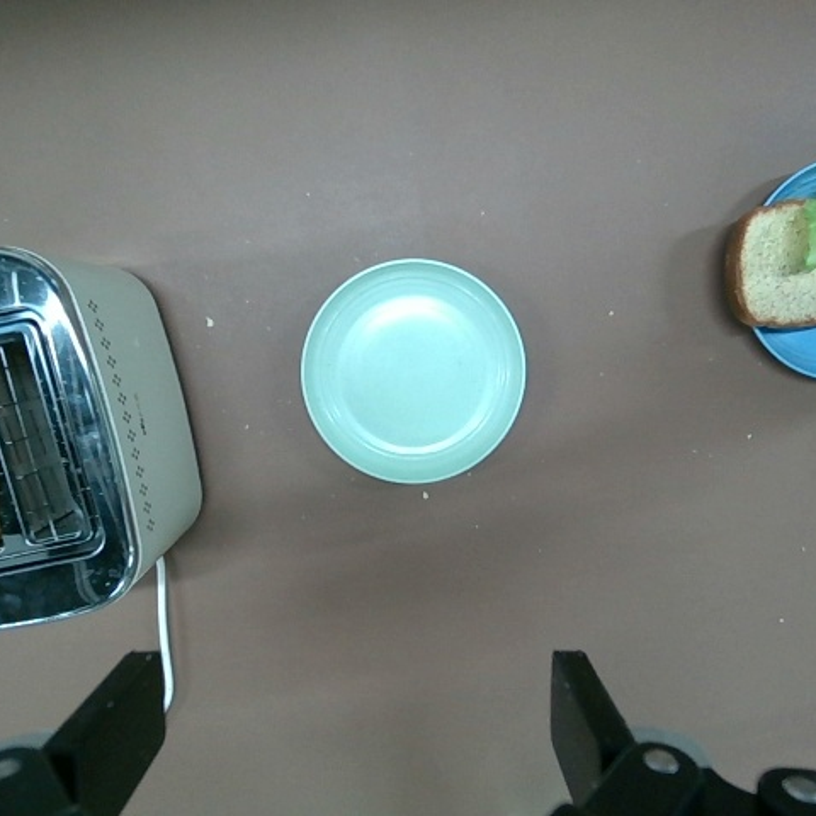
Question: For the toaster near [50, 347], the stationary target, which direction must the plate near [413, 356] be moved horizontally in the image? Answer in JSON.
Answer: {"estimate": "left"}

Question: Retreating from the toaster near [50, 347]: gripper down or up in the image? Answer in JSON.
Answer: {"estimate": "down"}

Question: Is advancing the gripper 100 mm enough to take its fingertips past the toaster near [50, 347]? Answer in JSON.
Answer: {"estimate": false}

